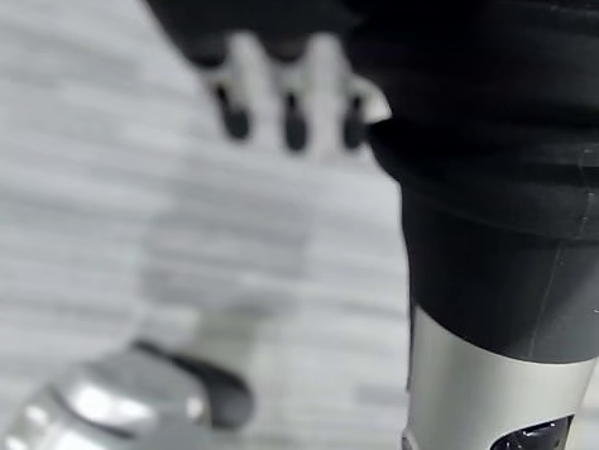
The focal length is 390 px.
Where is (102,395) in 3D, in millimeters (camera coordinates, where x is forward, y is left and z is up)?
(288, 132, -115)

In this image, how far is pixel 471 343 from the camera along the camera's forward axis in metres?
0.105

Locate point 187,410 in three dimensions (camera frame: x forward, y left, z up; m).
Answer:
(0.318, 0.084, -0.142)

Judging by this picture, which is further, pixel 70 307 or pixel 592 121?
pixel 70 307

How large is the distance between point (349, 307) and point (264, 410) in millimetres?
191

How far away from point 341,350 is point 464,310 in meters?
0.542

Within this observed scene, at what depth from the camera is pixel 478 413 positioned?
0.363ft

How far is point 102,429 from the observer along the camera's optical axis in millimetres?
276

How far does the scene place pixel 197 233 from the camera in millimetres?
629

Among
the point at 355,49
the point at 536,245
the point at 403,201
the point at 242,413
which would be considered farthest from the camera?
the point at 242,413

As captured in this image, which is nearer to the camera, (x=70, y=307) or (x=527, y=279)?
(x=527, y=279)

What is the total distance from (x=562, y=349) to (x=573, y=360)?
0.038 feet

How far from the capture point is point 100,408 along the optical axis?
0.282 m

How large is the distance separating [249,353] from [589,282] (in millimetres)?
551

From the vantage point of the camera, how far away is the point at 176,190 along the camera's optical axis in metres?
0.640

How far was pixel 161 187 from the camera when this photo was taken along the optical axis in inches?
25.11

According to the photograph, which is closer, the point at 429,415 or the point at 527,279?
the point at 527,279

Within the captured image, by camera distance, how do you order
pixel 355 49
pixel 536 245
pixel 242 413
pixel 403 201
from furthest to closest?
pixel 242 413
pixel 355 49
pixel 403 201
pixel 536 245

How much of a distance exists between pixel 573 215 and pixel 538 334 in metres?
0.036

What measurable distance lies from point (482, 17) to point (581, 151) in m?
0.052

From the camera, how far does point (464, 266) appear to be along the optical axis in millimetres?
99

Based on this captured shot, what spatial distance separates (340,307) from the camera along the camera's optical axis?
2.076 feet

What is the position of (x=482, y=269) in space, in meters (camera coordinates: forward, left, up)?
(0.097, -0.047, -0.011)
